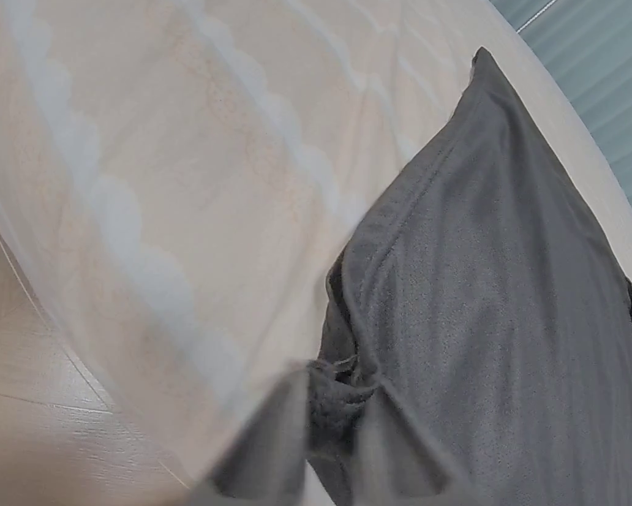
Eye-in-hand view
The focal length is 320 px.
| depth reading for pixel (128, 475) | 37 cm |
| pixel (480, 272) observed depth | 15 cm |
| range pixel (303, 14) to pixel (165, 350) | 20 cm |
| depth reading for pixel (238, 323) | 10 cm |
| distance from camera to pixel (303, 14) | 17 cm |
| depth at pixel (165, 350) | 9 cm |
